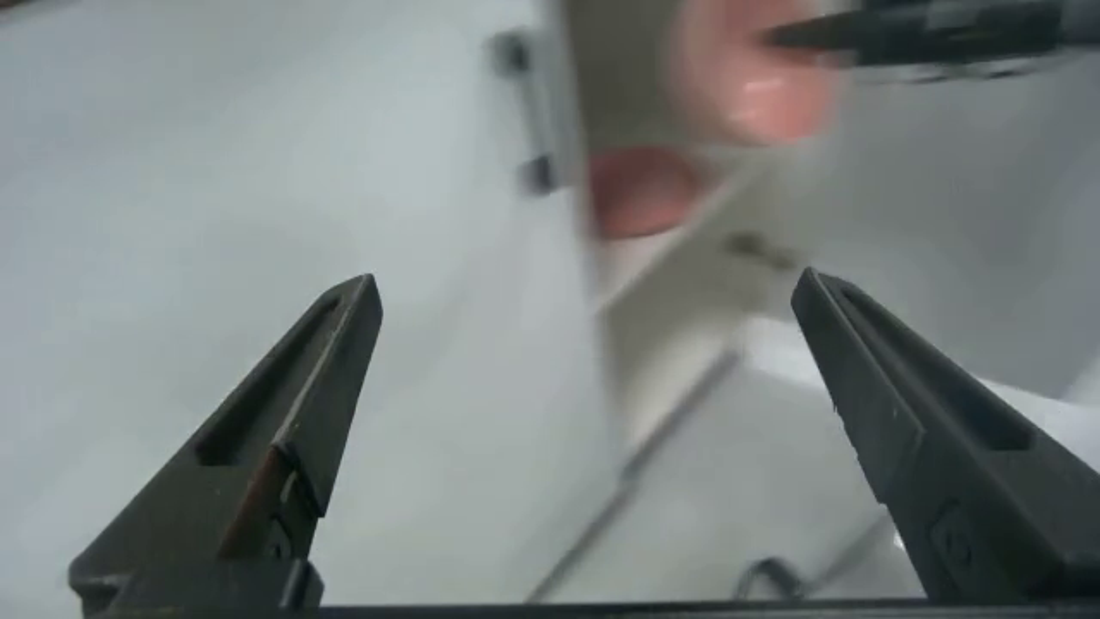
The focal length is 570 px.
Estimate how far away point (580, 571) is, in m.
0.749
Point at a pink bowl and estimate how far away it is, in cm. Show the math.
Pixel: (647, 186)
Opposite edges: (594, 197), (699, 182)
Apparent size = √((699 − 594)² + (197 − 182)²) = 106 px
Real size ≈ 11.5 cm
Depth = focal length × real size ÷ apparent size = 570 × 11.5 ÷ 106 = 61.8 cm
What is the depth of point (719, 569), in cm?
73.0
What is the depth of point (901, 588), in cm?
68.8
